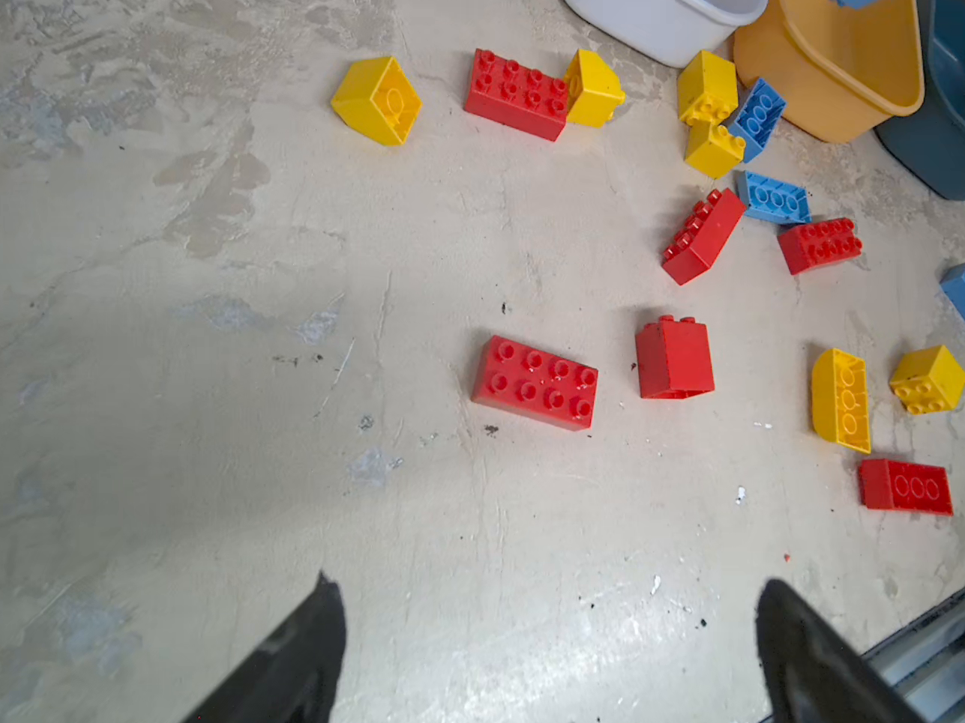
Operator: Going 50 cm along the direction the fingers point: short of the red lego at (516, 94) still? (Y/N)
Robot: N
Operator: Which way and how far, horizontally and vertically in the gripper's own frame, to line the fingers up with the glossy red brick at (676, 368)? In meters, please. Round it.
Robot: It's 0.08 m right and 0.07 m down.
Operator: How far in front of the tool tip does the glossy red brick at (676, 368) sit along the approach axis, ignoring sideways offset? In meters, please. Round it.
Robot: 0.18 m in the pointing direction.
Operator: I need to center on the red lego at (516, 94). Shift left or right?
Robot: Left, that's it.
